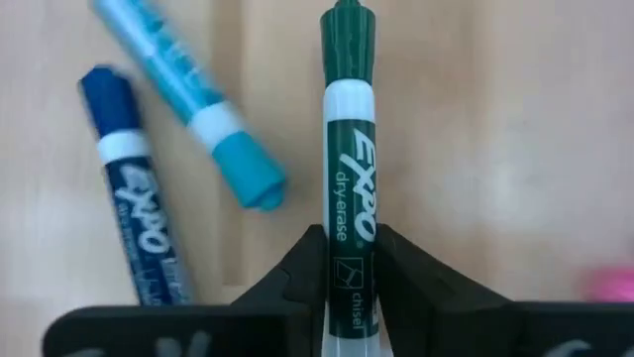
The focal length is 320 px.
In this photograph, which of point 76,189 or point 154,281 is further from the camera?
point 76,189

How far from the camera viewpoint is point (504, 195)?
11.2 cm

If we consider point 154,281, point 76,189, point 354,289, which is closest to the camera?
point 354,289

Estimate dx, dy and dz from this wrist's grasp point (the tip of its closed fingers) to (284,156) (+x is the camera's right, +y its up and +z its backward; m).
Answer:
(-0.023, 0.028, -0.014)

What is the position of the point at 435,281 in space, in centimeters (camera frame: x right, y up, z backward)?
(2.5, -2.1, -6.7)

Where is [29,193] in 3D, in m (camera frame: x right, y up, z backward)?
(-0.124, -0.006, -0.136)

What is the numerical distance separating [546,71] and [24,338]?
0.23 m

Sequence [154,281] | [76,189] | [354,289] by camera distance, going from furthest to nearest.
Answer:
[76,189] → [154,281] → [354,289]

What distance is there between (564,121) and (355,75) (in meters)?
0.08

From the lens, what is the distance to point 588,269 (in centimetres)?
10.7

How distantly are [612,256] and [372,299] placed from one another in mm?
85

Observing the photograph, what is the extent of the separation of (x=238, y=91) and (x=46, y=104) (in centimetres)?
8.7

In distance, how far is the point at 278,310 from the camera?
0.119ft

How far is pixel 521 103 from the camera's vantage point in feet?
0.37

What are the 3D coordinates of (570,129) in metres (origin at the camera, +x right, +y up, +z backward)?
(0.088, 0.018, -0.110)

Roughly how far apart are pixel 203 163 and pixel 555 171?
0.13 metres

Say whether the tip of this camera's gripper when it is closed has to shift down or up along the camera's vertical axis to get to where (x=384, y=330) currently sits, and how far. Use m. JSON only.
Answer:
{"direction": "down", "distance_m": 0.034}

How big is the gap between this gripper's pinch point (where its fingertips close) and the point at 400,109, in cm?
5.0

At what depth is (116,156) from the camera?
115 mm

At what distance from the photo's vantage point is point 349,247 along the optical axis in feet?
0.29

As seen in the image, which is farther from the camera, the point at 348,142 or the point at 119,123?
the point at 119,123

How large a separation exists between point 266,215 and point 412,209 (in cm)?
5.4

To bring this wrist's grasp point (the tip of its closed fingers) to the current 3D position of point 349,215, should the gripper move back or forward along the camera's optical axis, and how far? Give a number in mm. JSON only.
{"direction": "back", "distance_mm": 20}

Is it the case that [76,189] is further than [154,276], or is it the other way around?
[76,189]

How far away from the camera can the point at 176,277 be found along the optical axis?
0.11 metres

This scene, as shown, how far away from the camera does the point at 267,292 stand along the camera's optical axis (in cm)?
6.3

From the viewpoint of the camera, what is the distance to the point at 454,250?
0.371ft
